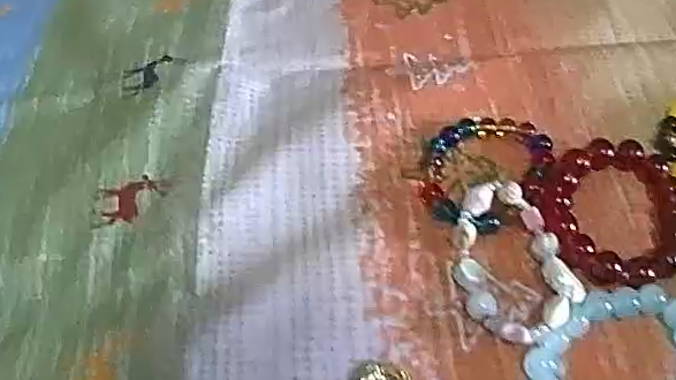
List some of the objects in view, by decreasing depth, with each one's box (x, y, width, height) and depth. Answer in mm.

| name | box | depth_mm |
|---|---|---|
| multicolored bead bracelet | [418, 116, 136, 118] | 309 |
| multicolored bead bracelet | [451, 181, 135, 164] | 253 |

